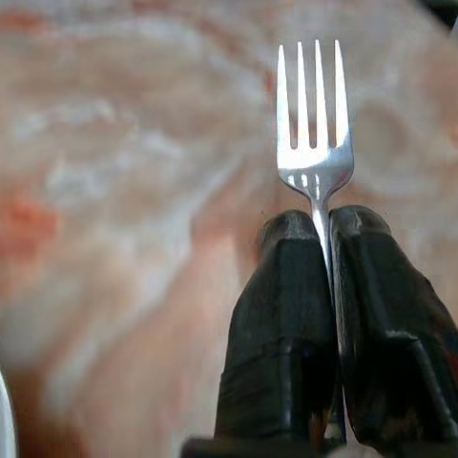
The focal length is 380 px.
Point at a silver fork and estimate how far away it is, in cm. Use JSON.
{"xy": [317, 171], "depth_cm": 11.5}
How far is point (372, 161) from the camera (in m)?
0.254
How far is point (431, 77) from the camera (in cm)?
34.6
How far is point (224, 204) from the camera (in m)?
0.217
